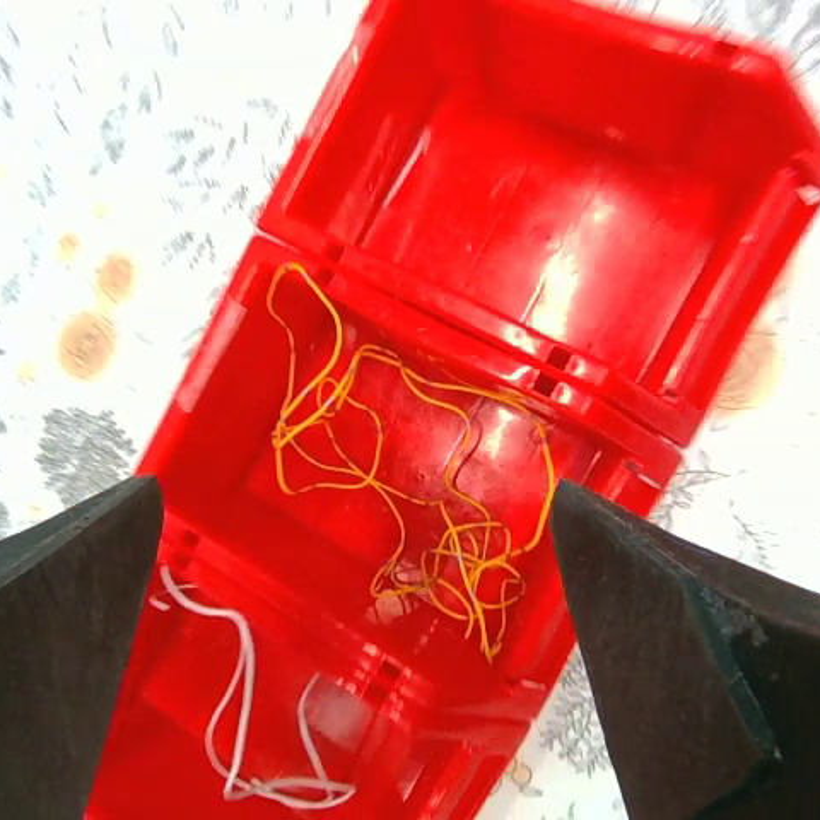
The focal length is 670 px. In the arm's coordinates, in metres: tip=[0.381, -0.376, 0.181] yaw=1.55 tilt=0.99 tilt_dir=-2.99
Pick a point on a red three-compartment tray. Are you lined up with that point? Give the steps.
Red three-compartment tray: at (544, 197)
Spot straight below the gripper: (450, 487)
Gap right in the picture ≈ 0.043 m
Gap up in the picture ≈ 0.130 m
Picture right, in the arm's axes = (cos(yaw), sin(yaw)) = (cos(1.55), sin(1.55)) = (0.021, 1.000)
Picture up, in the arm's axes = (-sin(yaw), cos(yaw)) = (-1.000, 0.021)
Move = gap right * picture right + gap up * picture up = 0.043 * (0.021, 1.000) + 0.130 * (-1.000, 0.021) = (-0.129, 0.046) m
Target = tip + move = (0.381, -0.376) + (-0.129, 0.046) = (0.252, -0.330) m
Length of the move = sqrt((-0.129)^2 + 0.046^2) = 0.137 m
Lined up (within 0.02 m)? 0.137 >= 0.02, so no
